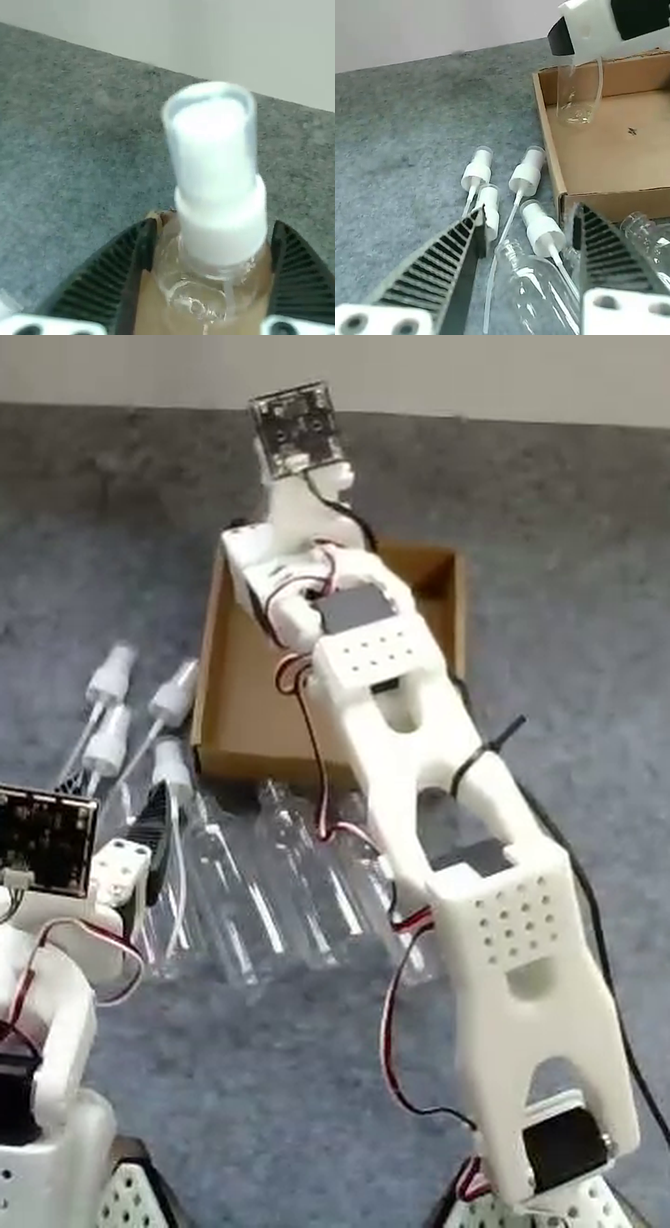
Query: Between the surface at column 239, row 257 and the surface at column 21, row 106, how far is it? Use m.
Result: about 0.236 m
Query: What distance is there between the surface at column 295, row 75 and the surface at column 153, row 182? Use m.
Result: about 0.135 m
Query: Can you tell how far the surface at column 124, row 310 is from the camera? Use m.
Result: about 0.088 m
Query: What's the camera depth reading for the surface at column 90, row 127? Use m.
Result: about 0.255 m
